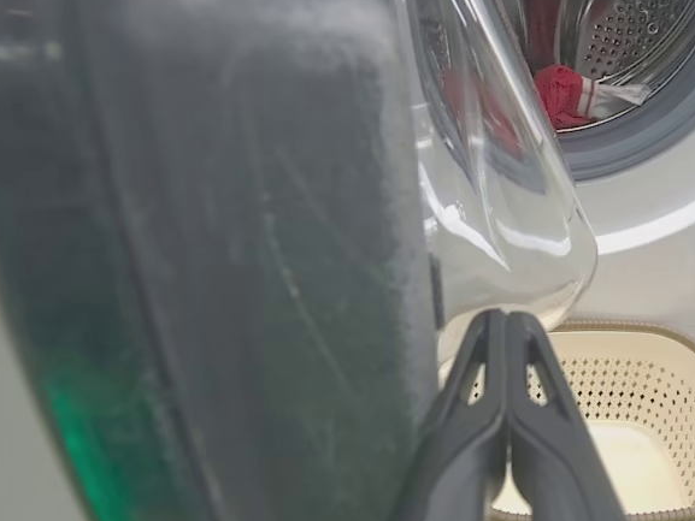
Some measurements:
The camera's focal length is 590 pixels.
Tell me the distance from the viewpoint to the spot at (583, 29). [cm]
65.3

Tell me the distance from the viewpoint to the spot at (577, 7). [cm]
64.9

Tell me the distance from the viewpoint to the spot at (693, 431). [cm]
51.6

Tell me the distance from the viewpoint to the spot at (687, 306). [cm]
52.0

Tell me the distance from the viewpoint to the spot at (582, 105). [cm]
51.1

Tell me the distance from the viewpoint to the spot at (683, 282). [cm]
50.4

